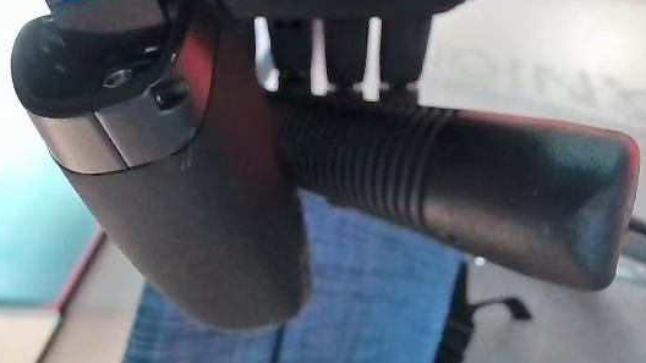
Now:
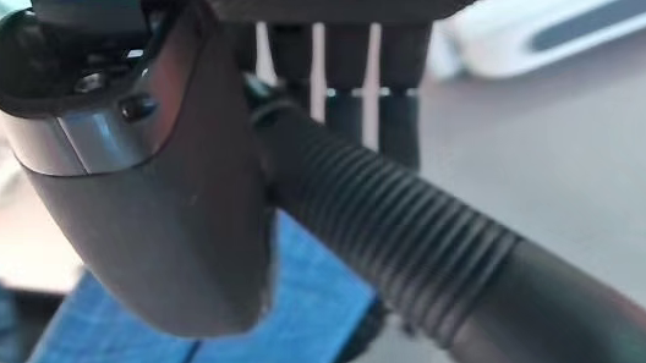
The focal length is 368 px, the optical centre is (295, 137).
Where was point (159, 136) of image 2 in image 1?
moved
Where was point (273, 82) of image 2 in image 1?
hidden
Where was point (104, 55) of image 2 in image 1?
on the gripper
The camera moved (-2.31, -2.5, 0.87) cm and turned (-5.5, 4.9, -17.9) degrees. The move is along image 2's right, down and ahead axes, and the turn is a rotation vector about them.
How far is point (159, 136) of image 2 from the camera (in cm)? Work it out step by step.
In image 1: it moved, so can't triangulate
Depth by eye ≈ 5.6 cm
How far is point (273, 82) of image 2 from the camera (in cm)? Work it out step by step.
In image 1: hidden, so can't triangulate
Depth by eye ≈ 12.8 cm
